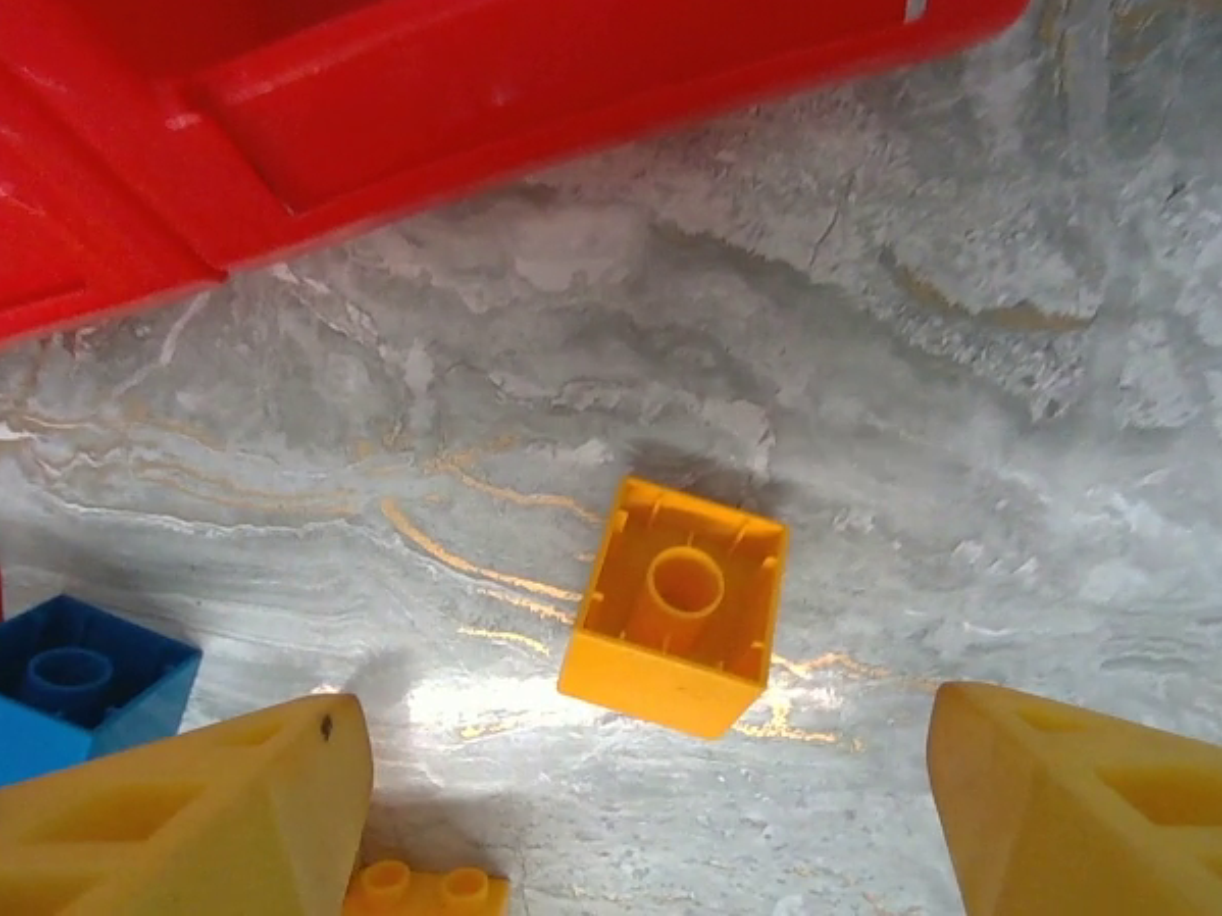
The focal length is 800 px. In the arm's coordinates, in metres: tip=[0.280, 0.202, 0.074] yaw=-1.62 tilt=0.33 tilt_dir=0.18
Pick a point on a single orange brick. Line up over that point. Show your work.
Single orange brick: pixel (674, 606)
Spot straight below the gripper: (666, 616)
Error right in the image ≈ 0.001 m
Error up in the image ≈ -0.001 m
Image right, in the arm's axes = (cos(yaw), sin(yaw)) = (cos(-1.62), sin(-1.62)) = (-0.049, -0.999)
Image up, in the arm's axes = (-sin(yaw), cos(yaw)) = (0.999, -0.049)
Move = error right * image right + error up * image up = 0.001 * (-0.049, -0.999) + (-0.001) * (0.999, -0.049) = (-0.001, -0.001) m
New position = tip + move = (0.280, 0.202) + (-0.001, -0.001) = (0.279, 0.201) m
Distance to move = sqrt((-0.001)^2 + (-0.001)^2) = 0.001 m
Lined up already (within 0.02 m)? 0.001 < 0.02, so yes
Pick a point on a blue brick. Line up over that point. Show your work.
Blue brick: pixel (68, 682)
Spot straight below the gripper: (666, 616)
Error right in the image ≈ -0.113 m
Error up in the image ≈ -0.018 m
Image right, in the arm's axes = (cos(yaw), sin(yaw)) = (cos(-1.62), sin(-1.62)) = (-0.049, -0.999)
Image up, in the arm's axes = (-sin(yaw), cos(yaw)) = (0.999, -0.049)
Move = error right * image right + error up * image up = -0.113 * (-0.049, -0.999) + (-0.018) * (0.999, -0.049) = (-0.012, 0.114) m
New position = tip + move = (0.280, 0.202) + (-0.012, 0.114) = (0.268, 0.316) m
Distance to move = sqrt((-0.012)^2 + 0.114^2) = 0.115 m
Lined up already (within 0.02 m)? 0.115 >= 0.02, so no
